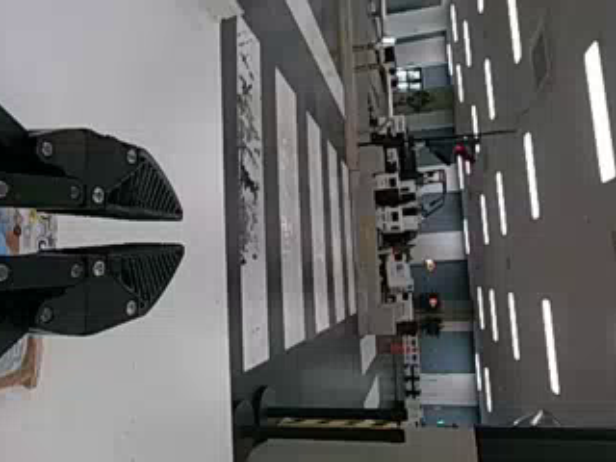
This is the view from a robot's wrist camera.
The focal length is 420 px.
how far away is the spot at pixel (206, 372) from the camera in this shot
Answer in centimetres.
Approx. 55.5 centimetres
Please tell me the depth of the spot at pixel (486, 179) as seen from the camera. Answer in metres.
Approx. 9.322 metres
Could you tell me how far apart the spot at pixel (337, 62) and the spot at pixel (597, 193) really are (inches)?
Approx. 156.6 inches
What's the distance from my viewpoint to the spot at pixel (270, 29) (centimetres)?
Approx. 330.8 centimetres
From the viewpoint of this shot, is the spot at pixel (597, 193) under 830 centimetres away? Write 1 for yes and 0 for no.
1
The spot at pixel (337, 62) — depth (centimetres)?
Approx. 628.8 centimetres
